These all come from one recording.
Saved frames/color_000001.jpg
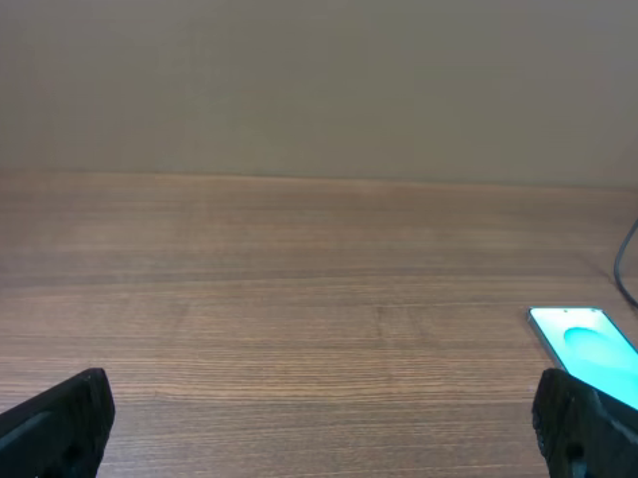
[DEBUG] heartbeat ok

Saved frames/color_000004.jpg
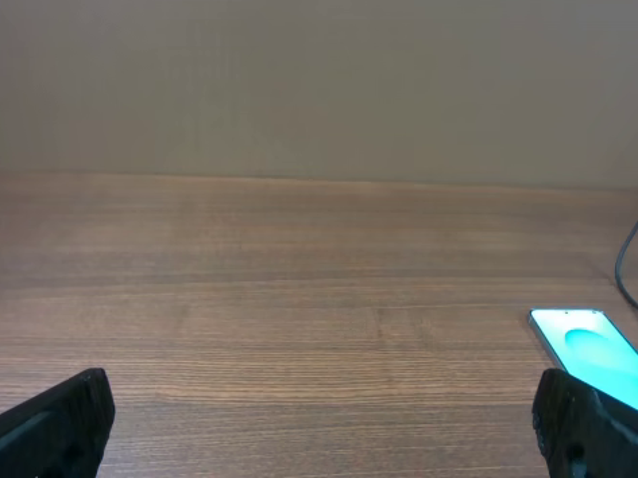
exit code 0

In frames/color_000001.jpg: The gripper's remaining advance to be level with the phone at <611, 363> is 189 mm.
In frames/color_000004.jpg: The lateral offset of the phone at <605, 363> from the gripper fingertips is 216 mm right.
